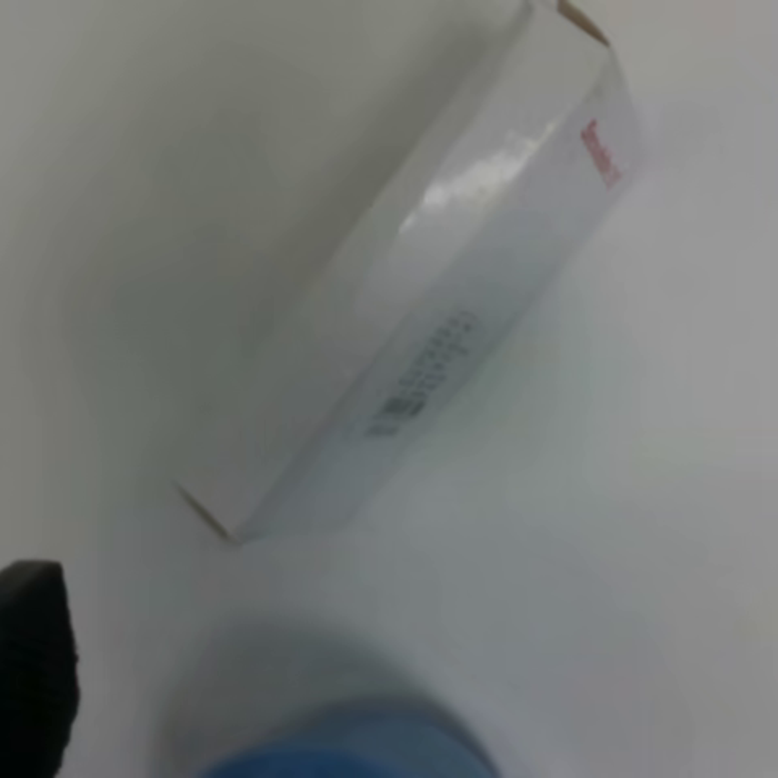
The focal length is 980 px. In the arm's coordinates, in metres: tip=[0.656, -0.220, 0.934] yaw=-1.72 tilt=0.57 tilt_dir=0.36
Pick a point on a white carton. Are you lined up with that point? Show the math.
White carton: pixel (425, 292)
Spot straight below the gripper: (596, 548)
Offset right in the picture ≈ -0.031 m
Offset up in the picture ≈ 0.063 m
Picture right, in the arm's axes = (cos(yaw), sin(yaw)) = (cos(-1.72), sin(-1.72)) = (-0.149, -0.989)
Picture up, in the arm's axes = (-sin(yaw), cos(yaw)) = (0.989, -0.149)
Move = offset right · picture right + offset up · picture up = -0.031 · (-0.149, -0.989) + 0.063 · (0.989, -0.149) = (0.067, 0.021) m
Target = tip + move = (0.656, -0.220) + (0.067, 0.021) = (0.723, -0.199) m
Distance to move = √(0.067² + 0.021²) = 0.070 m
Lined up (within 0.02 m)? 0.070 ≥ 0.02, so no
